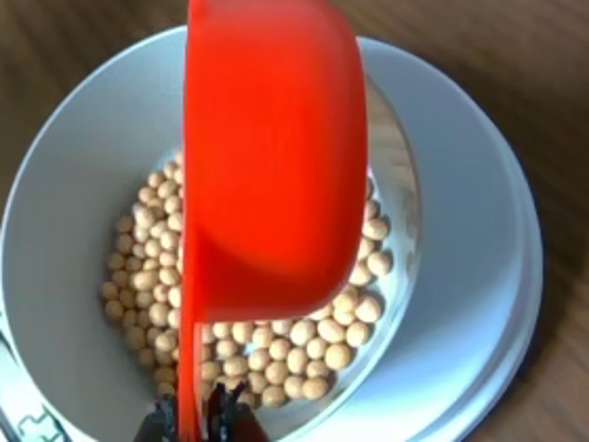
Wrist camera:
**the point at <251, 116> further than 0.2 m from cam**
nope

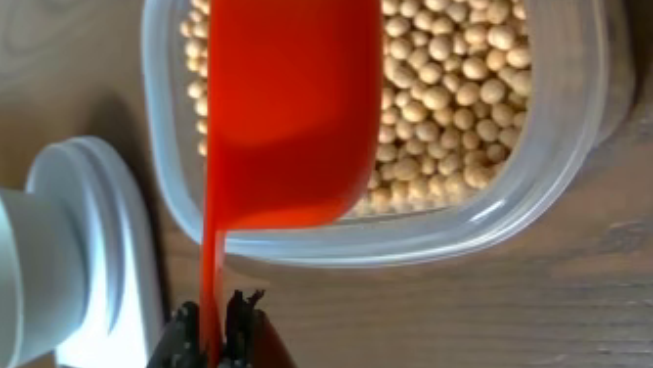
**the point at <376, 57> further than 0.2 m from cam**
nope

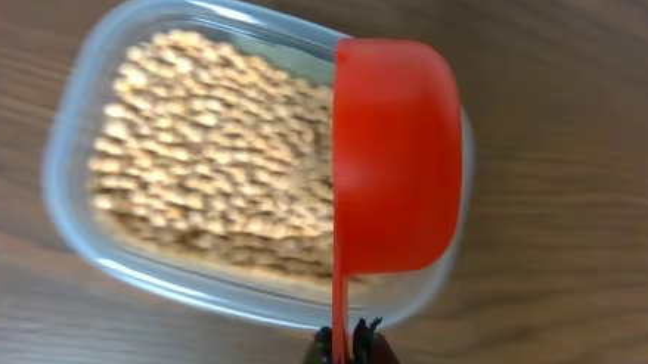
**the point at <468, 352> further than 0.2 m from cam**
yep

